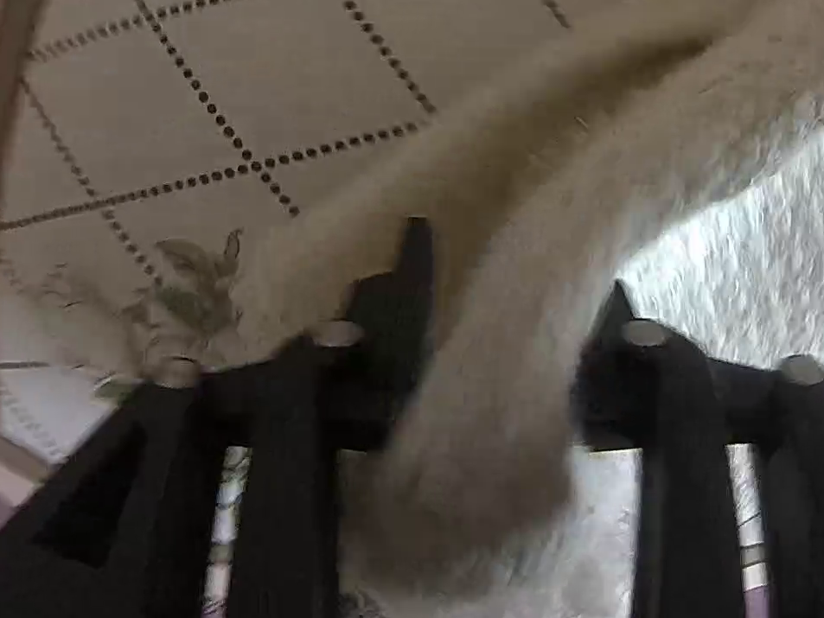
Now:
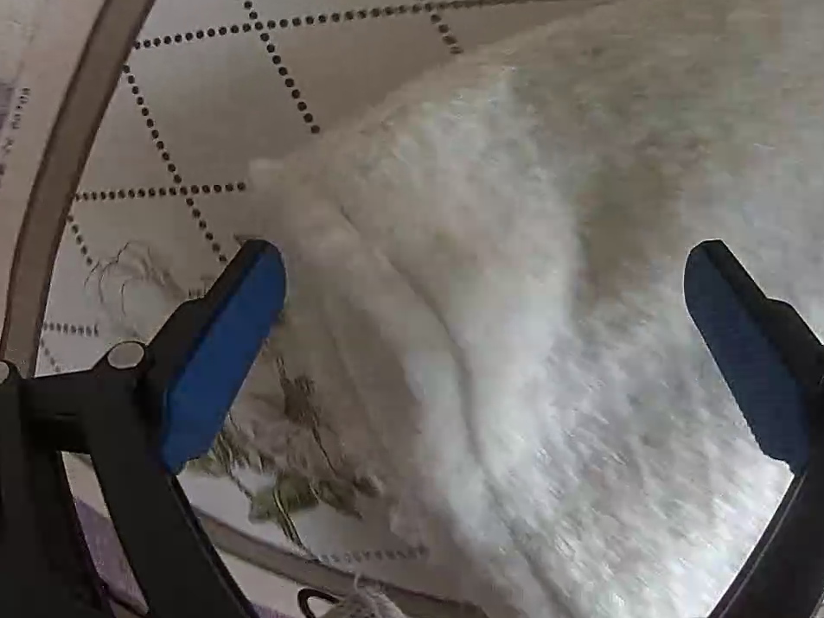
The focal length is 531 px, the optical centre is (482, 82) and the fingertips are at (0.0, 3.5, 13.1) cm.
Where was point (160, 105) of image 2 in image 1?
[62, 117]
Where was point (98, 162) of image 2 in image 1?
[12, 187]
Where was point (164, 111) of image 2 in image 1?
[67, 123]
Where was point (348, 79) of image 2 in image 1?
[246, 64]
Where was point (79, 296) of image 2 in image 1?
[23, 330]
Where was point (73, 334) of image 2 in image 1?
[25, 369]
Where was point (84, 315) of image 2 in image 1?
[31, 347]
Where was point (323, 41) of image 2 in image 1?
[217, 25]
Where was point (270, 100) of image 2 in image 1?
[169, 96]
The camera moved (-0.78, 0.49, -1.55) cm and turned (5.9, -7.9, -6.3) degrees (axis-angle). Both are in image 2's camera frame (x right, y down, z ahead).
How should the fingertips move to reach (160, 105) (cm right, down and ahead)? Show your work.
Same point in image 1: (62, 117)
Lens distortion: too large to triangulate
Depth by eye ≈ 20.8 cm
Right of the camera ≈ -14.6 cm
Down from the camera ≈ 1.1 cm
Offset = (right, down, depth) - fingertips = (-14.6, 1.1, 20.8) - (0.0, 3.5, 13.1) = (-14.6, -2.4, 7.7) cm
Between the fingers? no
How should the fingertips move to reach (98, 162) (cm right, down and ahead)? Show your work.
Same point in image 1: (12, 187)
Lens distortion: too large to triangulate
Depth by eye ≈ 19.9 cm
Right of the camera ≈ -18.1 cm
Down from the camera ≈ 3.7 cm
Offset = (right, down, depth) - fingertips = (-18.1, 3.7, 19.9) - (0.0, 3.5, 13.1) = (-18.1, 0.2, 6.8) cm
Between the fingers? no
